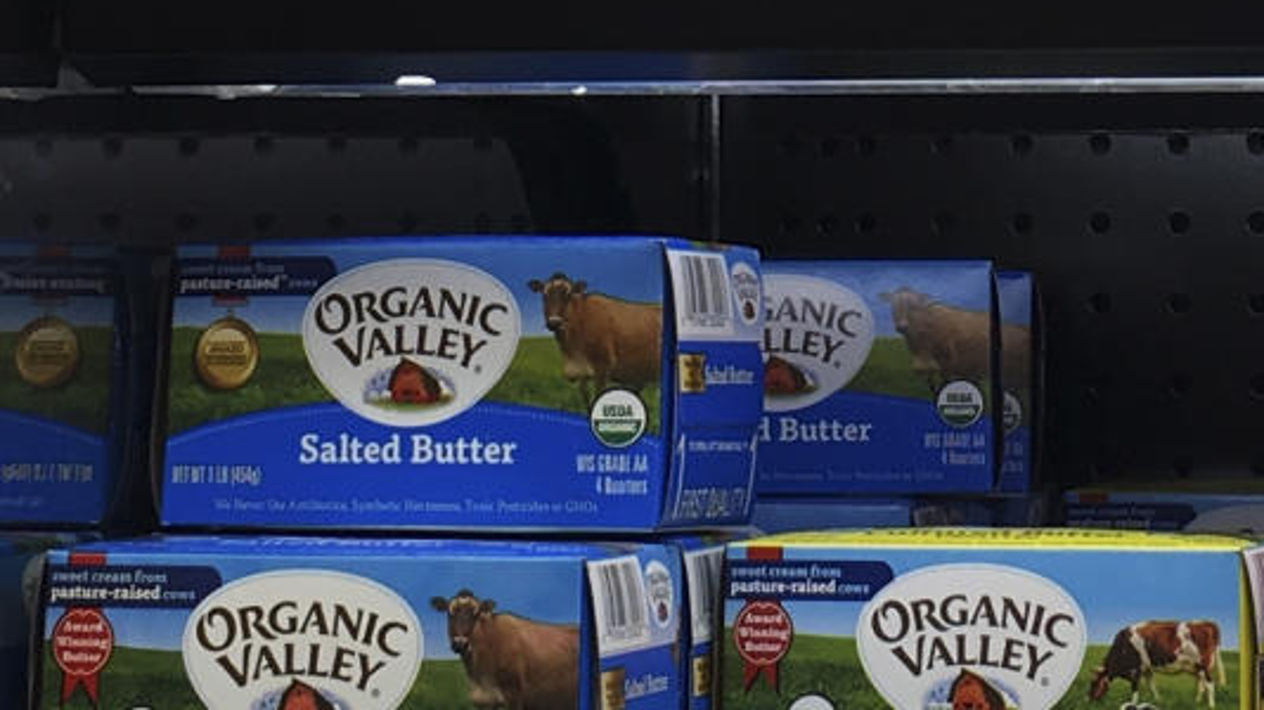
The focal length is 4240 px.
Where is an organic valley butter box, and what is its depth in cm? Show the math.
Pixel: (462, 386)
Edge pixels: (164, 391), (756, 377)
Size in the image = √((756 − 164)² + (391 − 377)²) = 592 px
True size ≈ 13.8 cm
Depth = focal length × true size / size in the image = 4240 × 13.8 / 592 = 98.8 cm
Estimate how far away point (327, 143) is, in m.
1.26
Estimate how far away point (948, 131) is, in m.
1.23
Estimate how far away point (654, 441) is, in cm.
97.4
